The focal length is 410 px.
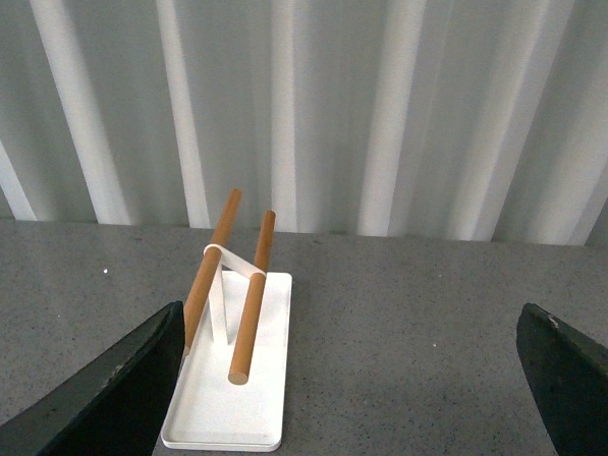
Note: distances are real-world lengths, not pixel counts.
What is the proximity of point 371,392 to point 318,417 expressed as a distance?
62mm

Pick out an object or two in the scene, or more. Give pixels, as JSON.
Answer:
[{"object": "rack", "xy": [233, 391]}]

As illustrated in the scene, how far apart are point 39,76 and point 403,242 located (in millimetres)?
598

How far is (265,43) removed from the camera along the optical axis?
544mm

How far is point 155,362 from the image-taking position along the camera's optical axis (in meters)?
0.083

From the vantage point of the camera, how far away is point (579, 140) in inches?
23.13

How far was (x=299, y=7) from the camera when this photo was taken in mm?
485

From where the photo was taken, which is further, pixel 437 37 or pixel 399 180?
pixel 399 180

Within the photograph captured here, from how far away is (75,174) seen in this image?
664 millimetres

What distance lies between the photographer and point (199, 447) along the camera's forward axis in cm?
35.6

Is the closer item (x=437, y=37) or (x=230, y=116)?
(x=437, y=37)

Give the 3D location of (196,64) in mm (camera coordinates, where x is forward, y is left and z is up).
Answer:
(533, 140, 213)

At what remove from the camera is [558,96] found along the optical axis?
578mm

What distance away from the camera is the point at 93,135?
590mm

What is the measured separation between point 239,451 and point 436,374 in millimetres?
219

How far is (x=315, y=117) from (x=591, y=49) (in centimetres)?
37.7

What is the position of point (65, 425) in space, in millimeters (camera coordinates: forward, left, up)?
(61, 36, -30)
